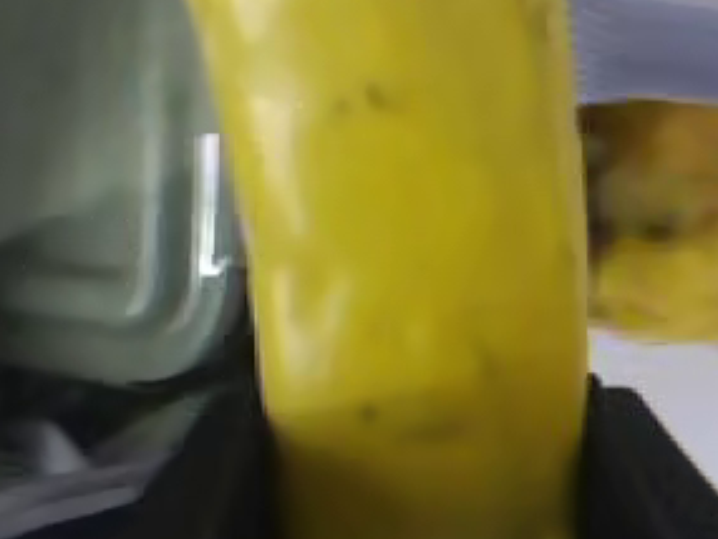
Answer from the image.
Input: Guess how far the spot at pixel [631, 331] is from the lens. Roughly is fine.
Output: 10 inches
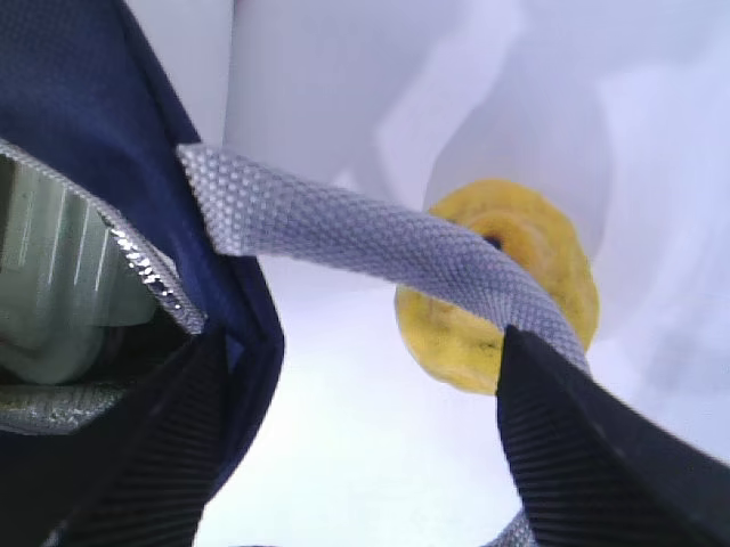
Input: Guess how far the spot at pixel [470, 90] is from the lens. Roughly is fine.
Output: 10 inches
